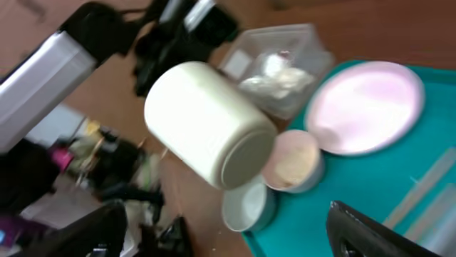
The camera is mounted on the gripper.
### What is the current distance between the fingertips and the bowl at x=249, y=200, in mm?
417 millimetres

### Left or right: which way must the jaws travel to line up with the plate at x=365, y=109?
right

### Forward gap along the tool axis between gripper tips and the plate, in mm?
310 millimetres

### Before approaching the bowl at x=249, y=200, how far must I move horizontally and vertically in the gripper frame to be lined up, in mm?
right 48 millimetres, then down 274 millimetres

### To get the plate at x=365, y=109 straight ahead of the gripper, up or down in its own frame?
down

